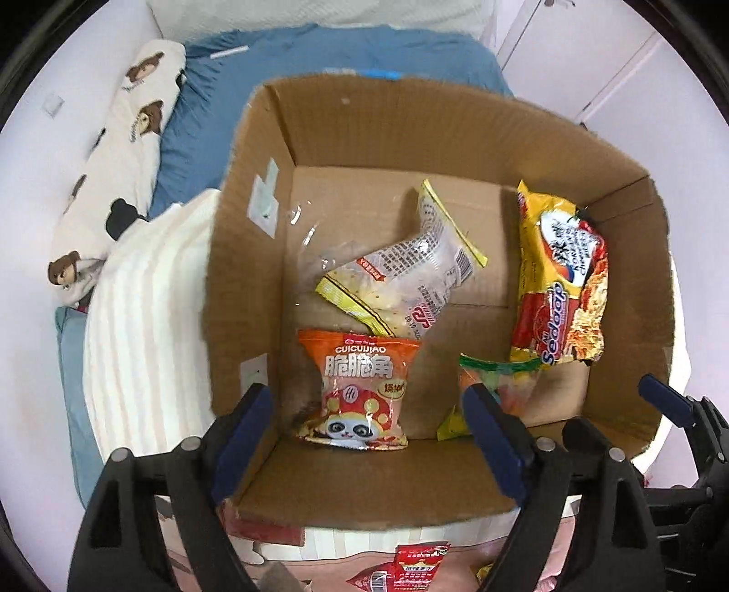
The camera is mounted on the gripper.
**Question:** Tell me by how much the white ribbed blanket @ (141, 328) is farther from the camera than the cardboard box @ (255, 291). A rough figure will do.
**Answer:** 0.03 m

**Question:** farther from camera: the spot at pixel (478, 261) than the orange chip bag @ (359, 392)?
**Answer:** yep

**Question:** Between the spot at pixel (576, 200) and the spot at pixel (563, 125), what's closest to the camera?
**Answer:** the spot at pixel (563, 125)

